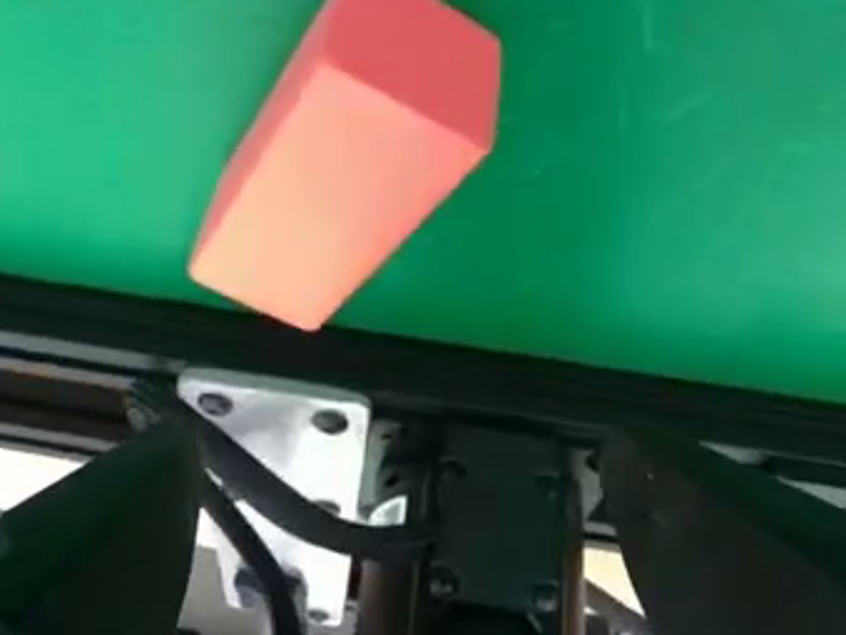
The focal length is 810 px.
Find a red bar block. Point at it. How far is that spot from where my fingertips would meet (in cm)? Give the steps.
Where the fingertips would meet: pixel (422, 448), depth ≈ 11.0 cm
Red bar block: pixel (371, 135), depth ≈ 13.1 cm
Forward = object depth − fingertip depth = 13.1 − 11.0 = 2.1 cm
Right of the fingertips ≈ -0.6 cm
Down from the fingertips ≈ -4.7 cm
Distance = √(forward² + right² + down²) = √(2.1² + (-0.6)² + (-4.7)²) = 5.2 cm
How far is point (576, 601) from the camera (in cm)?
18.4
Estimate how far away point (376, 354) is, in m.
0.21
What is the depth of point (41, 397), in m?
0.25
